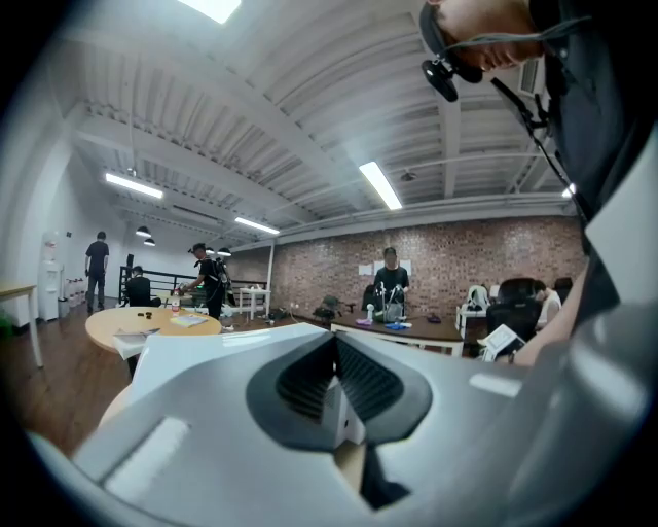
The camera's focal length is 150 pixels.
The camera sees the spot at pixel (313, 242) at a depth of 430.3 centimeters.
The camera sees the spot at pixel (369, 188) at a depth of 281.4 centimeters.
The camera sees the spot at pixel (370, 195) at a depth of 302.5 centimeters.
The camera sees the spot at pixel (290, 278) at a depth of 453.7 centimeters.
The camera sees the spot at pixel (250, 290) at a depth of 365.0 centimeters.
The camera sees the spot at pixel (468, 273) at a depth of 229.4 centimeters.
